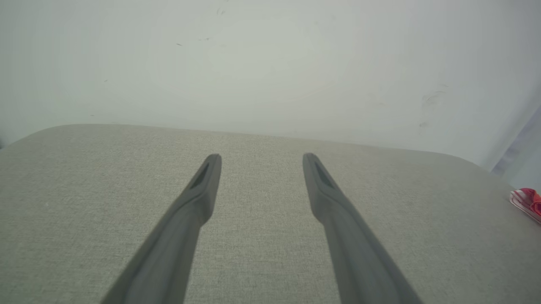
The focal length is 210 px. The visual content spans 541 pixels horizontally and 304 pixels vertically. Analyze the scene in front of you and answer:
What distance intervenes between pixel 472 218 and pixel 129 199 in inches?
20.04

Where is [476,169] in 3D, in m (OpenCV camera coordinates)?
(0.529, 0.062, 0.501)

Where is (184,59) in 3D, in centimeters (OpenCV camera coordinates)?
(-23.6, -24.1, 57.2)

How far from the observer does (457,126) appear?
774 millimetres

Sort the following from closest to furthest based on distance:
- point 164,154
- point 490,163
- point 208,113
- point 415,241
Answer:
point 415,241 < point 164,154 < point 208,113 < point 490,163

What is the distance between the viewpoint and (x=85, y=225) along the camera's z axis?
216 mm

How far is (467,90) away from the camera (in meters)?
0.702

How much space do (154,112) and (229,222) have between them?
1.746 ft

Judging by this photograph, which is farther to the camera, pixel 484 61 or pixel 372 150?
pixel 484 61

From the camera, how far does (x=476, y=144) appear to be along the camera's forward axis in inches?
32.49

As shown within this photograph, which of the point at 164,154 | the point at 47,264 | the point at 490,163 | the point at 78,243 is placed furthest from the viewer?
the point at 490,163

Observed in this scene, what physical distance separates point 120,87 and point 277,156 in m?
0.523

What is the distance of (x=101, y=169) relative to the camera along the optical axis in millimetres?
296

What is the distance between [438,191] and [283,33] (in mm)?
515

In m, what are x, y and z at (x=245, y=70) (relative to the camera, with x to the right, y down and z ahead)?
(-0.069, -0.219, 0.600)

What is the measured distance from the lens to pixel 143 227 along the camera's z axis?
0.736 ft

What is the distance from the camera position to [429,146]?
81.1 cm

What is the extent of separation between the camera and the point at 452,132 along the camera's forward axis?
78.5 cm

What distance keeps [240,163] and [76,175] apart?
0.235 m

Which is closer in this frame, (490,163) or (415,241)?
(415,241)

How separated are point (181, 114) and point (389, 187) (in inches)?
23.21

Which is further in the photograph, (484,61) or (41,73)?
(484,61)

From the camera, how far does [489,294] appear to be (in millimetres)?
213
